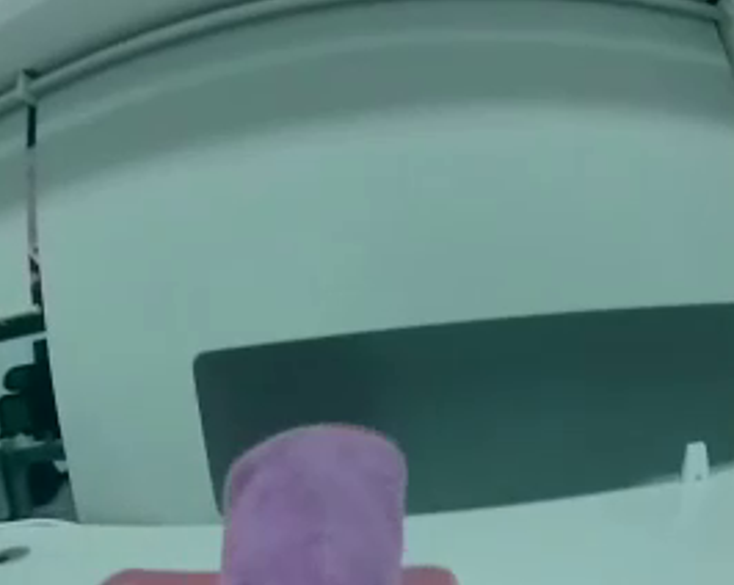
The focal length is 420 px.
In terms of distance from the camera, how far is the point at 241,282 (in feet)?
2.647

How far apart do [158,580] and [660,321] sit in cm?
71.4

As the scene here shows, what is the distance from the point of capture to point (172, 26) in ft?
2.790

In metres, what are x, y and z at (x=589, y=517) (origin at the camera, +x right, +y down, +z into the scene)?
(0.284, 0.263, 0.440)

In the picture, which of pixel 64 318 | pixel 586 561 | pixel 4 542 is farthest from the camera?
pixel 64 318

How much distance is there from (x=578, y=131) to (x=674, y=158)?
23.6 cm

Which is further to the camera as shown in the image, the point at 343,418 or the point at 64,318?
the point at 64,318

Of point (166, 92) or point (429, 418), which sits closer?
point (429, 418)

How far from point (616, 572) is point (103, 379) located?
95.0 cm

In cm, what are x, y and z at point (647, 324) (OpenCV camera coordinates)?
(37.9, 2.8, 52.1)

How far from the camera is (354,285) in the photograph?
2.639 feet

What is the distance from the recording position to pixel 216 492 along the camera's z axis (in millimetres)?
493

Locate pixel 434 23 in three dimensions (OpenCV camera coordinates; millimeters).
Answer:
(153, -588, 876)

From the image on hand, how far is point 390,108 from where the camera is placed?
849 mm

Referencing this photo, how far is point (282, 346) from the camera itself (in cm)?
50.9

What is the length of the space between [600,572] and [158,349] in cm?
82.8

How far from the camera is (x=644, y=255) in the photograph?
2.655ft

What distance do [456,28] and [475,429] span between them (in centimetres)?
83.3

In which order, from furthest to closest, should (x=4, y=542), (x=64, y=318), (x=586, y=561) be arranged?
(x=64, y=318)
(x=4, y=542)
(x=586, y=561)

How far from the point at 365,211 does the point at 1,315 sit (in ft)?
2.950

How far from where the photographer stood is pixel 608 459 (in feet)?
1.645

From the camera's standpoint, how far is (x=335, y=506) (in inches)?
4.15
